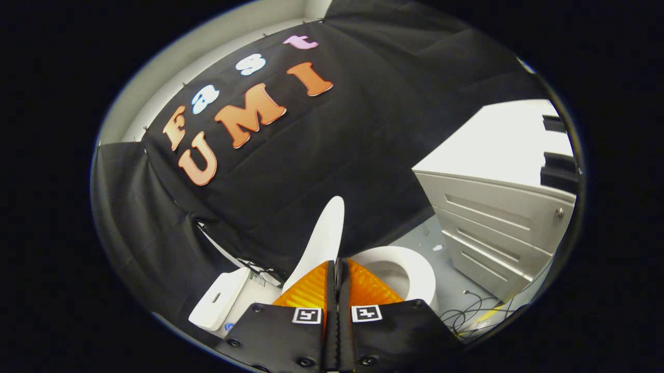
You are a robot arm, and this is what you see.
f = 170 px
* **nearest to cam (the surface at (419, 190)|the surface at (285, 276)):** surface at (419, 190)
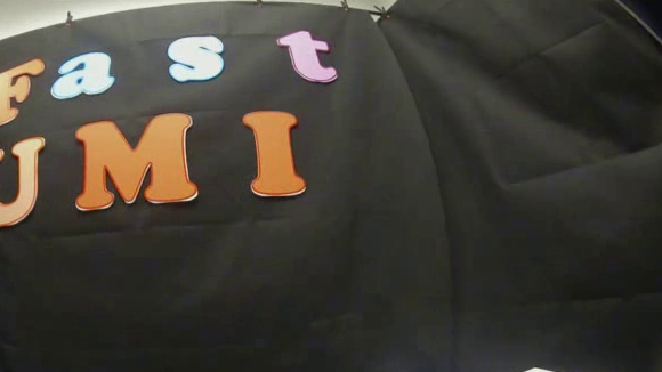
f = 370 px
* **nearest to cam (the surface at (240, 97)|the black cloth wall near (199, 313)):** black cloth wall near (199, 313)
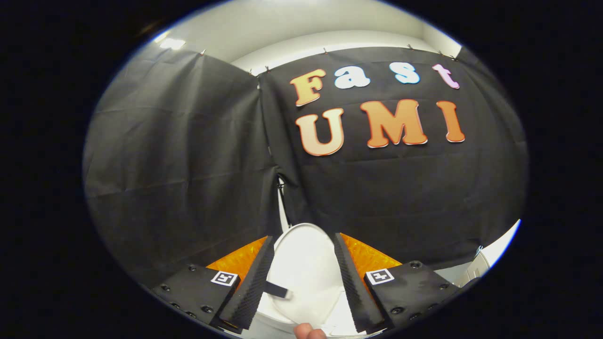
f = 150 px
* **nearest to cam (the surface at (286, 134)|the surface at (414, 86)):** surface at (414, 86)
